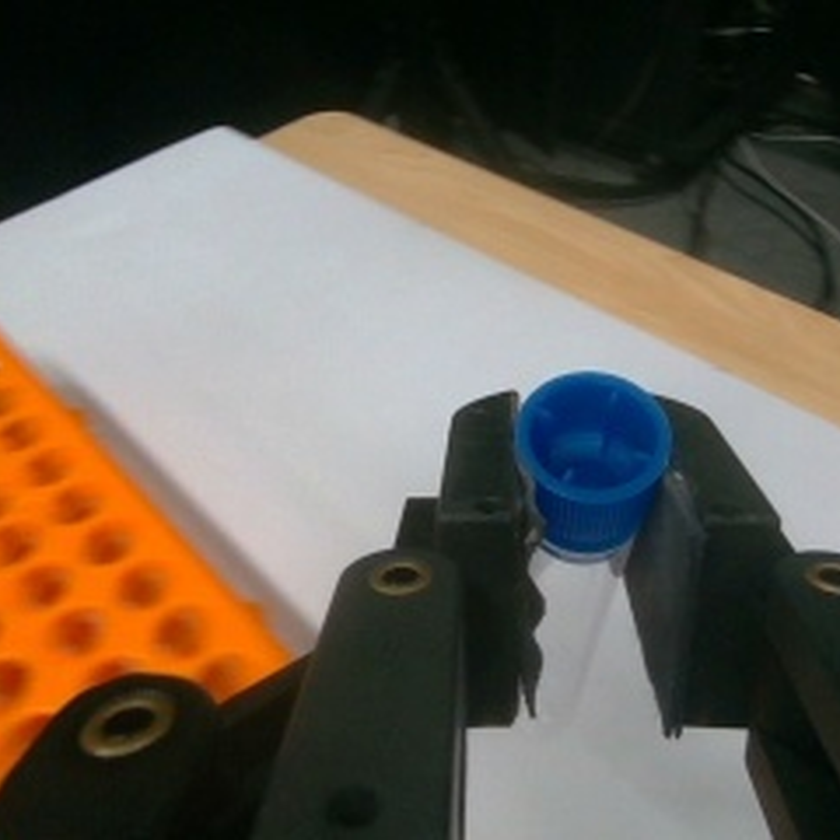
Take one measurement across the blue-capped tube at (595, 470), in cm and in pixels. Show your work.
True span: about 2.3 cm
Edge pixels: (595, 372), (595, 561)
Apparent span = 561 - 372 = 189 px
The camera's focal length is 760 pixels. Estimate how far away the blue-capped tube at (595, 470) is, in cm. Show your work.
Distance = focal length * true span / apparent span = 760 * 2.3 / 189 = 9.2 cm
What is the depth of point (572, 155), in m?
1.57
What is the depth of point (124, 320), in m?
0.40
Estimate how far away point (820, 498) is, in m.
0.31
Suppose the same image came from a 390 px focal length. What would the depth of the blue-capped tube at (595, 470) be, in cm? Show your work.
Distance = focal length * true span / apparent span = 390 * 2.3 / 189 = 4.7 cm
